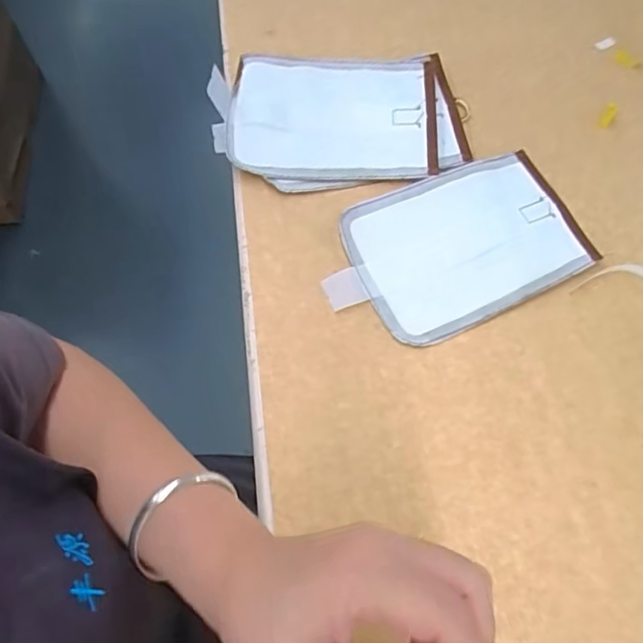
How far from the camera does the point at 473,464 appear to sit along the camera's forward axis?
40.5 centimetres

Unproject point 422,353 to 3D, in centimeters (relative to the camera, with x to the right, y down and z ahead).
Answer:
(7.7, 2.4, 44.0)

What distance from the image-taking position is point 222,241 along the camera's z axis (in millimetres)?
1763

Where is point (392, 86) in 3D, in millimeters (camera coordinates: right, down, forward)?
(63, -209, 523)

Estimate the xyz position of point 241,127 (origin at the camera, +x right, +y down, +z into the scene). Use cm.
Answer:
(-7.1, -17.0, 51.1)

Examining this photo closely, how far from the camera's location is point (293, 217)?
18.98 inches

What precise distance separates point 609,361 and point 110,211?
162.6 centimetres

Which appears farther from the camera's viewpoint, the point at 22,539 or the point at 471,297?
the point at 471,297

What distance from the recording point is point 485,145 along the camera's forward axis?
20.45 inches

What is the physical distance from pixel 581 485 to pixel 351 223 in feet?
0.86

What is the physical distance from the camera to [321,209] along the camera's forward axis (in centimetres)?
48.8

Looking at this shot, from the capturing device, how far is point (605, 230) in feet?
1.60

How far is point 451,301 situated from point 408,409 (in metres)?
0.09

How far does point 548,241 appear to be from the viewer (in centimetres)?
47.2

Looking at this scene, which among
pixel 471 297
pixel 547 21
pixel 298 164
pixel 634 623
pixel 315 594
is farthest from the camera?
pixel 547 21

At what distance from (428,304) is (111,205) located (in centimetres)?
153.9

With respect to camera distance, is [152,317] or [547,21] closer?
[547,21]

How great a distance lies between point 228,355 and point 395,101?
133.0cm

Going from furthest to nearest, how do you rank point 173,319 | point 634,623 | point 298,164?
point 173,319, point 298,164, point 634,623

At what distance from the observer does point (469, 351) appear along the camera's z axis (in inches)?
17.36

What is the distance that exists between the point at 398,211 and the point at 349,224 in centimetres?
4.2

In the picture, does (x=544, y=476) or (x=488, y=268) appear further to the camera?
(x=488, y=268)

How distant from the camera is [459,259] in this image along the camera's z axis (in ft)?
1.51
